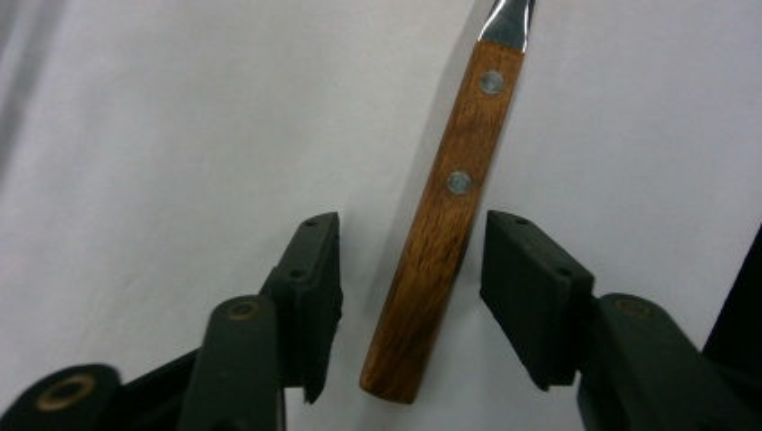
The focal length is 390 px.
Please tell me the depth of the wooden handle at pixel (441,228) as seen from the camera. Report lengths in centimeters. It's roughly 10.2 centimeters from the lens.
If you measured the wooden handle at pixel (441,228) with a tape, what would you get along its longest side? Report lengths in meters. I make the wooden handle at pixel (441,228) about 0.101 meters.
